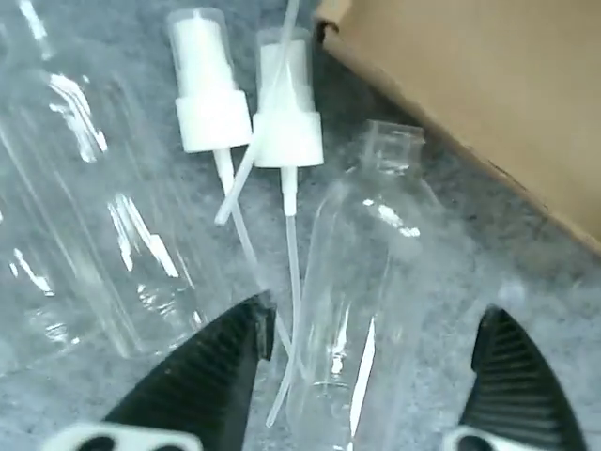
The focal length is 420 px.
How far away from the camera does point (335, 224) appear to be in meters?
0.16

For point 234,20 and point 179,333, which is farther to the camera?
point 179,333

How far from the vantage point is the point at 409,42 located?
139 millimetres

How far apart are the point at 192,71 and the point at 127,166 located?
0.05 m

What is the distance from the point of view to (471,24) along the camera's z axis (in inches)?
5.44

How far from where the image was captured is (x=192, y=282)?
16.7 centimetres

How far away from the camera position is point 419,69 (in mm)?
142

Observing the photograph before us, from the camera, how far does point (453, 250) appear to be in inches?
6.36

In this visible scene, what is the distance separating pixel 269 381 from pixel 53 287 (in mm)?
94

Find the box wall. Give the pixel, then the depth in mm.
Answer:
[488, 85], 143 mm

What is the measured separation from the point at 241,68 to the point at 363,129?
47 mm

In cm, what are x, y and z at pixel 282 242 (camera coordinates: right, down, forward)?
(-1.1, 0.7, 16.2)

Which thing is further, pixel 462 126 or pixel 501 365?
pixel 462 126

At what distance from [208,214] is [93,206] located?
4.3cm

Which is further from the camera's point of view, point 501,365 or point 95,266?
point 95,266

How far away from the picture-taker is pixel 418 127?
0.491 feet

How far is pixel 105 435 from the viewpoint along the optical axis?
0.07 metres

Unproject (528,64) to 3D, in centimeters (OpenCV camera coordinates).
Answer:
(7.2, -5.4, 14.1)
